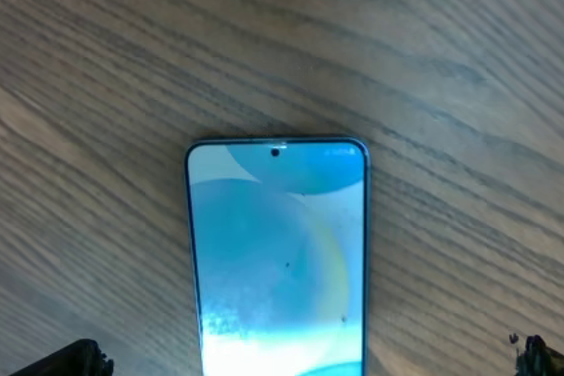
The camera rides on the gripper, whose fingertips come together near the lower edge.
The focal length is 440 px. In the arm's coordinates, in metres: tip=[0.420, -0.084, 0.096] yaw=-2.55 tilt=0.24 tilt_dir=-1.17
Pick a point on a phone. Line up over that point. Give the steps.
Phone: at (279, 190)
Spot straight below the gripper: (305, 245)
Error right in the picture ≈ -0.010 m
Error up in the picture ≈ 0.024 m
Picture right, in the arm's axes = (cos(yaw), sin(yaw)) = (cos(-2.55), sin(-2.55)) = (-0.830, -0.558)
Picture up, in the arm's axes = (-sin(yaw), cos(yaw)) = (0.558, -0.830)
Move = error right × picture right + error up × picture up = -0.010 × (-0.830, -0.558) + 0.024 × (0.558, -0.830) = (0.022, -0.014) m
Target = tip + move = (0.420, -0.084) + (0.022, -0.014) = (0.442, -0.098) m
Distance to move = √(0.022² + (-0.014)²) = 0.026 m
Lined up before the move (within 0.02 m)? 0.026 ≥ 0.02, so no
